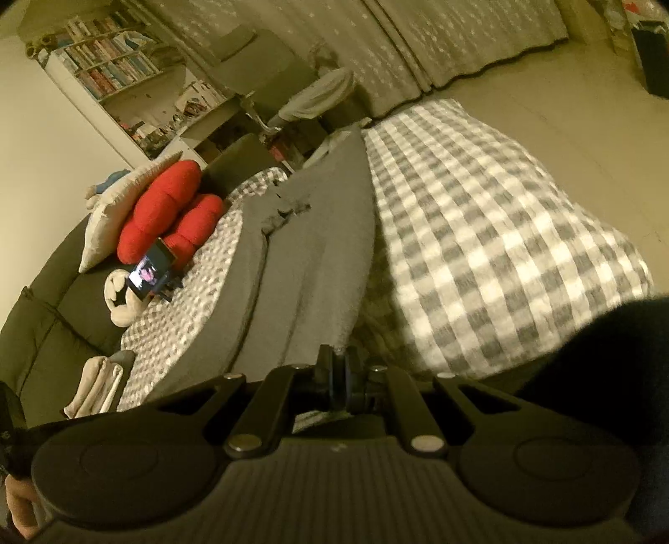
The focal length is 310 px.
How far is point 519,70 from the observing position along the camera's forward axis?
130.4 centimetres

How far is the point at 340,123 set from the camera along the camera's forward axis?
181.2cm

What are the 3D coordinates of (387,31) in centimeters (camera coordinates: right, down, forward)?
(30.7, -148.2, 141.6)

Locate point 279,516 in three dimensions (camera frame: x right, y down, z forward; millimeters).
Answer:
(-9, 39, 39)

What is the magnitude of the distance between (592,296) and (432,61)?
1.929 meters

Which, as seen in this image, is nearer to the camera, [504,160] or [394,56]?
[504,160]

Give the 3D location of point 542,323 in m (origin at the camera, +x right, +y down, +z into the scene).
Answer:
(0.157, 0.035, 0.197)

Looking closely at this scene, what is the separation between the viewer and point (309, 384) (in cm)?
9.9

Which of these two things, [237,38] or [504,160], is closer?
[504,160]

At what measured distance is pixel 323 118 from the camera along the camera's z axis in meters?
1.703

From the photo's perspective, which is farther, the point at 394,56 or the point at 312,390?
the point at 394,56

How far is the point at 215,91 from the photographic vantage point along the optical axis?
1.801 metres

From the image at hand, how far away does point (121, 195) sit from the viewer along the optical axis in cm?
65.8

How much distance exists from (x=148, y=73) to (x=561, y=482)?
7.463 feet

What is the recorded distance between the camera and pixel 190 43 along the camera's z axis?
151.6cm

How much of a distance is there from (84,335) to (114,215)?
16.51 inches

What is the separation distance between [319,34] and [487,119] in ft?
3.847

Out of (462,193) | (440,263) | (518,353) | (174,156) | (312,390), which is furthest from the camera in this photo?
(174,156)

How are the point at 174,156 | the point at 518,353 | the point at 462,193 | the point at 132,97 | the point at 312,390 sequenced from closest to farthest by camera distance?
the point at 312,390 < the point at 518,353 < the point at 462,193 < the point at 174,156 < the point at 132,97

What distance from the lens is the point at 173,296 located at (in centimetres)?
69.8

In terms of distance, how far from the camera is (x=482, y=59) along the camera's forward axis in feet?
4.668

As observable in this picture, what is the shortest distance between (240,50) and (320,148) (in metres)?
0.849

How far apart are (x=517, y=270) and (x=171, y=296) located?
74.1cm
